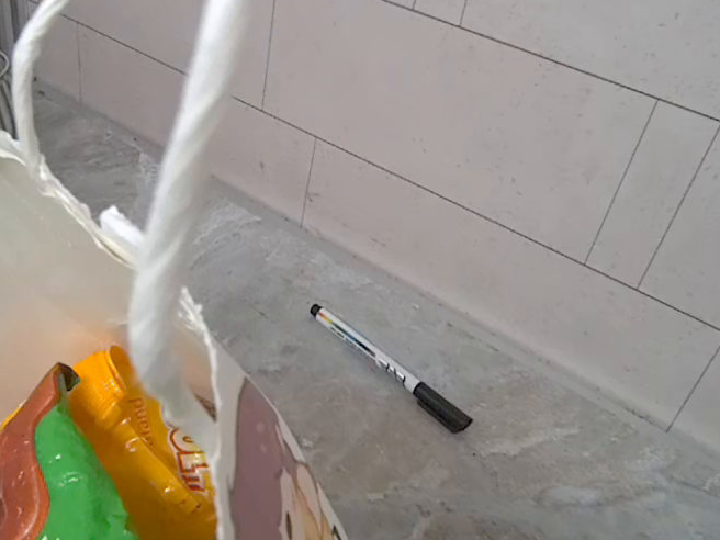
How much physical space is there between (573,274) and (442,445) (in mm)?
162

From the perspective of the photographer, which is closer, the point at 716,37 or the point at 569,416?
the point at 716,37

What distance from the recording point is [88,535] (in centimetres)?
17.1

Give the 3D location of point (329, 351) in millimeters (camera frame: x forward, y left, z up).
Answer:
(550, 27, -58)

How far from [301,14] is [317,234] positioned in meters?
0.186

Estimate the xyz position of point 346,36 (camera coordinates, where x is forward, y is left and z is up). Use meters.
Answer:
(0.588, 0.016, 0.170)

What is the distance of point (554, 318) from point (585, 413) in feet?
0.245

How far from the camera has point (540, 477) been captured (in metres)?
0.504

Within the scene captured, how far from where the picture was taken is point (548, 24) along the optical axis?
509 mm

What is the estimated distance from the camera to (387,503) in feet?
1.518

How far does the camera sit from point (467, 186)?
0.591 meters

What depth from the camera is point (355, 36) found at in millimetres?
584

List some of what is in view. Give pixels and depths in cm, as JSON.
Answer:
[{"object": "black marker pen", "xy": [380, 366], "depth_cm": 54.8}]

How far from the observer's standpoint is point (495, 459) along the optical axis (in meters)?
0.507

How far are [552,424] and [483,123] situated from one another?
0.205 meters

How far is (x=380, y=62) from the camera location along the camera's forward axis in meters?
0.582

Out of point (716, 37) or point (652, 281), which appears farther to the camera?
point (652, 281)

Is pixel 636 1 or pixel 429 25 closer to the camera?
pixel 636 1
